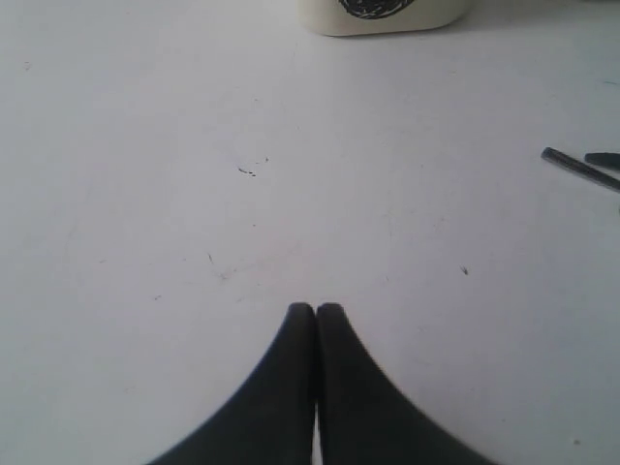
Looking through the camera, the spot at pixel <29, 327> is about 24.9 cm away.
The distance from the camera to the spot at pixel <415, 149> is 31.7 cm.
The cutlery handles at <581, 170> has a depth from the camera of 29.2 cm.
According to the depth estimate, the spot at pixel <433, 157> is 31.1 cm from the camera.
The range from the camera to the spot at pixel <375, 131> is 33.3 cm.
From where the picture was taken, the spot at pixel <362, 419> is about 7.0 cm away.
